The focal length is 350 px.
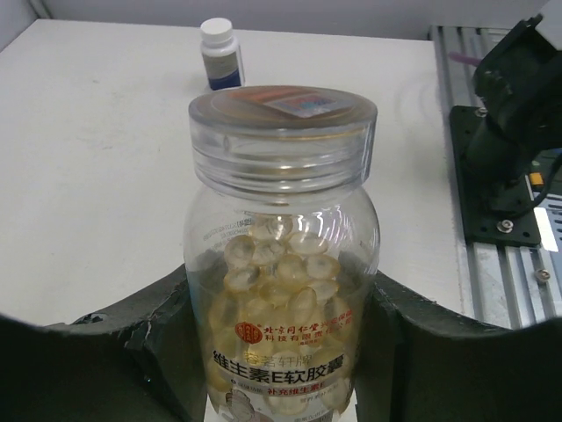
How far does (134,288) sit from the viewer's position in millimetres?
325

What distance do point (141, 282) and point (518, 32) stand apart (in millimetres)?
399

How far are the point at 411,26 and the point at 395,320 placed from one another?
63.2cm

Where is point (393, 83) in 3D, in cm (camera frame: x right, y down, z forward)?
(15.7, -18.4, 47.9)

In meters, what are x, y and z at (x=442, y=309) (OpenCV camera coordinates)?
(0.039, 0.023, 0.083)

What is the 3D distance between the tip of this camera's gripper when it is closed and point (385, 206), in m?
0.244

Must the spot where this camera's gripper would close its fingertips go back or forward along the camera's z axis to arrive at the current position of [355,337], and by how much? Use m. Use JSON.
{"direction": "back", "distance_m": 0.058}

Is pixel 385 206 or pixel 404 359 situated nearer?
pixel 404 359

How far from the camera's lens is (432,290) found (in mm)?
312

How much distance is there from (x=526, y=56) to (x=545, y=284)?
20.1 centimetres

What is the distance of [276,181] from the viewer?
67mm

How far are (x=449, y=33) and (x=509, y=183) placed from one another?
12.61 inches

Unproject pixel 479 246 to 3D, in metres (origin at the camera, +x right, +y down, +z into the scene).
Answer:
(0.196, 0.032, 0.337)

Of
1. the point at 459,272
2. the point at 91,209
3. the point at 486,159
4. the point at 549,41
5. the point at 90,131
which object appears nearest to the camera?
the point at 549,41

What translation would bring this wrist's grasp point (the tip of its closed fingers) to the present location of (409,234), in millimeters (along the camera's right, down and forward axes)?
(129, 2, 196)

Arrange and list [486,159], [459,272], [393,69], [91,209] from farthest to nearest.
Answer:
[393,69]
[91,209]
[486,159]
[459,272]

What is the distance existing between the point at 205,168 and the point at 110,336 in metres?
0.035

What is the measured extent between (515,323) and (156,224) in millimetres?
352

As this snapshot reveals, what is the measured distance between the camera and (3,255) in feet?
1.155

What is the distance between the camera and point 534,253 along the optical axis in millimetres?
330

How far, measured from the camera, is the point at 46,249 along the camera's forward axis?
354mm

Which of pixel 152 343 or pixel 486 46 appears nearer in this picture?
pixel 152 343

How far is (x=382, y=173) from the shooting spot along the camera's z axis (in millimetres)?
391

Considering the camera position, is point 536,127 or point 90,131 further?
point 90,131

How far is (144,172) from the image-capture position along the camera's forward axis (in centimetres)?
40.7

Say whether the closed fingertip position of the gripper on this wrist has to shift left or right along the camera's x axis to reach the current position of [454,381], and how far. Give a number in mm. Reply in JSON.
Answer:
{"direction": "right", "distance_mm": 27}

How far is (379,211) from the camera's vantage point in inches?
14.23
